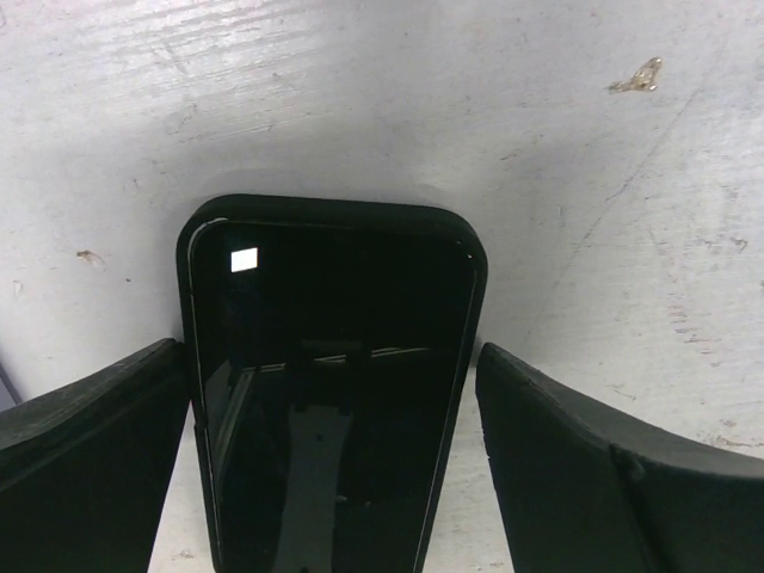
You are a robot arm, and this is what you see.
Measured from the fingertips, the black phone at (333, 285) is 2.7 centimeters away.
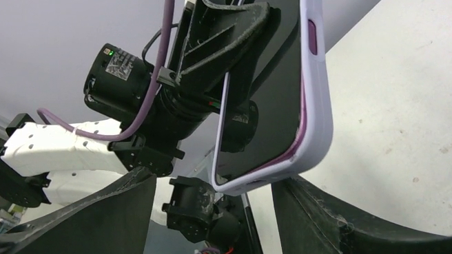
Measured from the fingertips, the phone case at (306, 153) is 5.9 centimeters away.
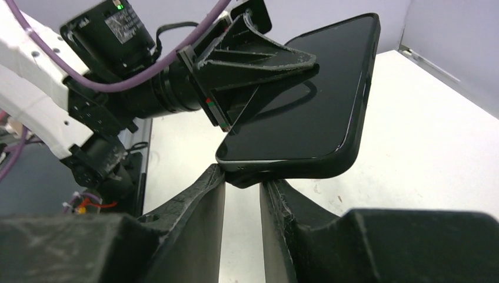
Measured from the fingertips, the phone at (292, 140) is 4.2 centimeters away.
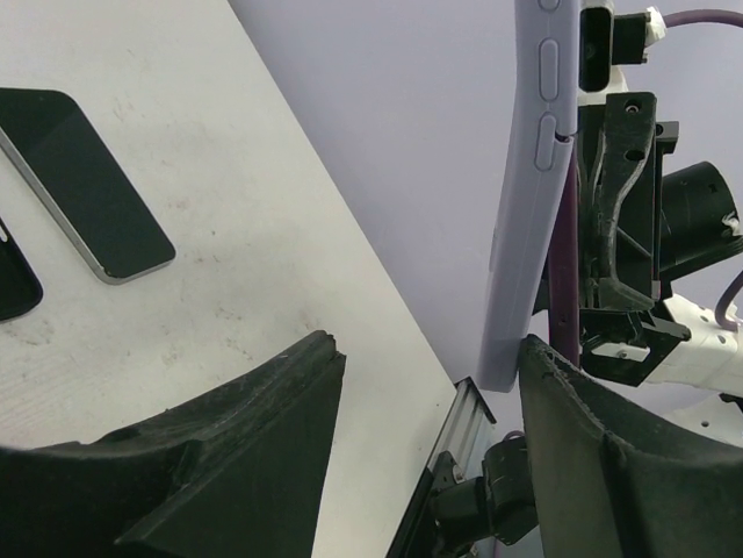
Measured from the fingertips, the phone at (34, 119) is 36.4 centimeters away.
